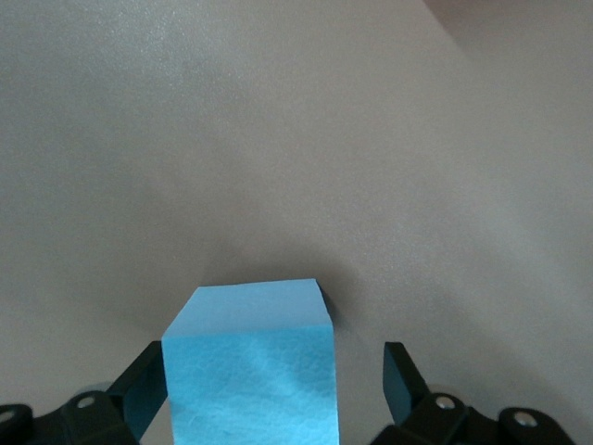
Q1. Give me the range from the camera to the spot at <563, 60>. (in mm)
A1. Approximately 175 millimeters

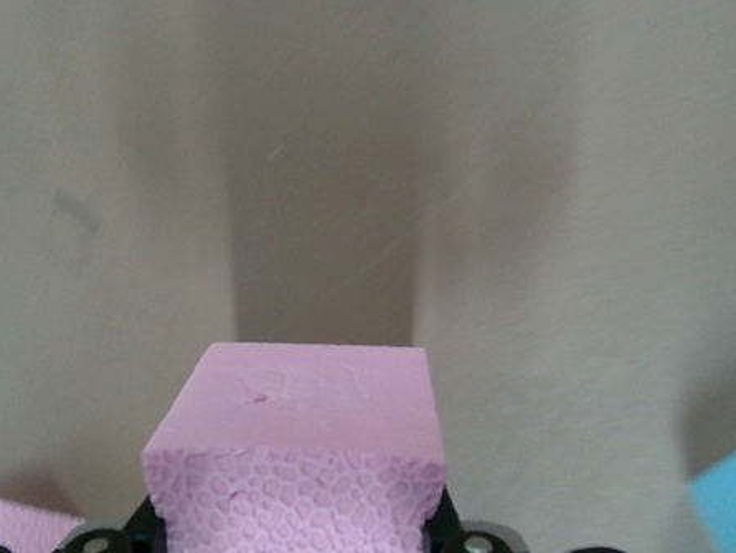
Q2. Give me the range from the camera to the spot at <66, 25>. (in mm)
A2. Approximately 210 millimeters

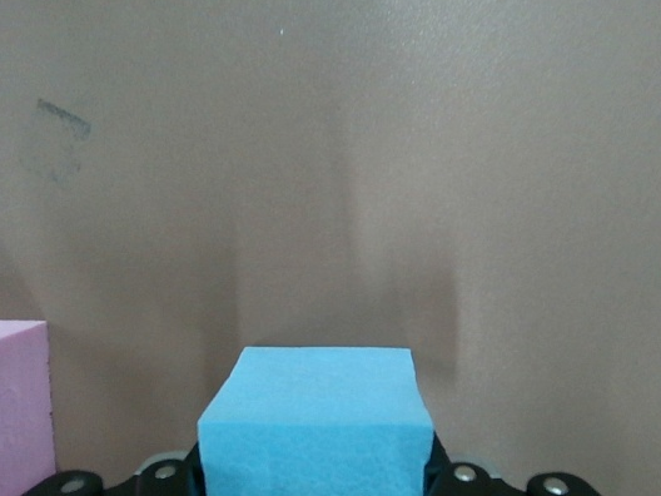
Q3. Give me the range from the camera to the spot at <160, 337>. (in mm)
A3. Approximately 177 millimeters

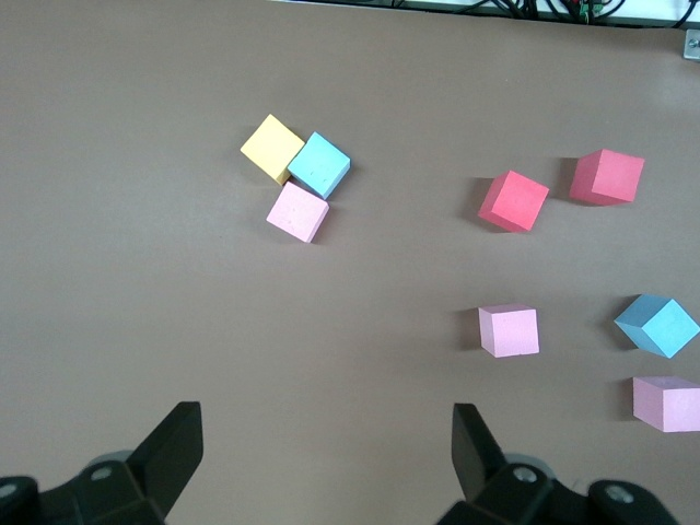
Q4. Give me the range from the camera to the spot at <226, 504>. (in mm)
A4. Approximately 640 millimeters

